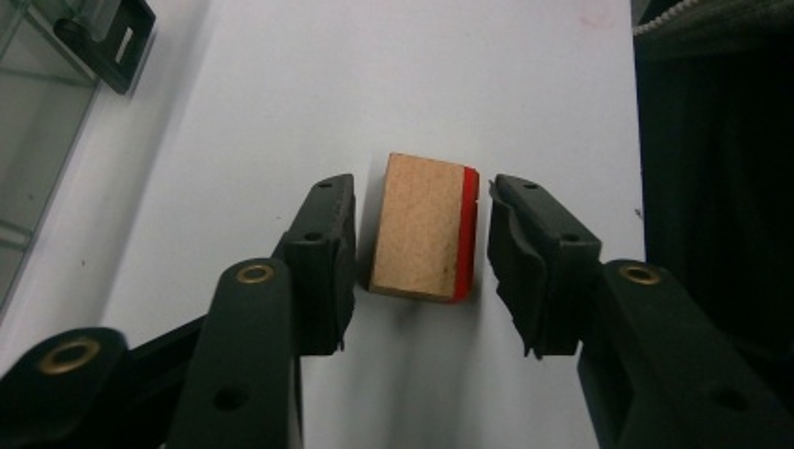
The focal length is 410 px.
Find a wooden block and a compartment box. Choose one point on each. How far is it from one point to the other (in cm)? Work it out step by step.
Wooden block: at (426, 225), depth: about 10.3 cm
Compartment box: at (38, 85), depth: about 9.5 cm
Offset across the image: about 9.7 cm
Depth offset = 10.3 - 9.5 = 0.8 cm
Total distance = sqrt(offset across the image^2 + depth offset^2) = sqrt(9.7^2 + 0.8^2) = 9.7 cm
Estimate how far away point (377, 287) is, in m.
0.099
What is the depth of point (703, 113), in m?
0.200
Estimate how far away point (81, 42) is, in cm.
9.7
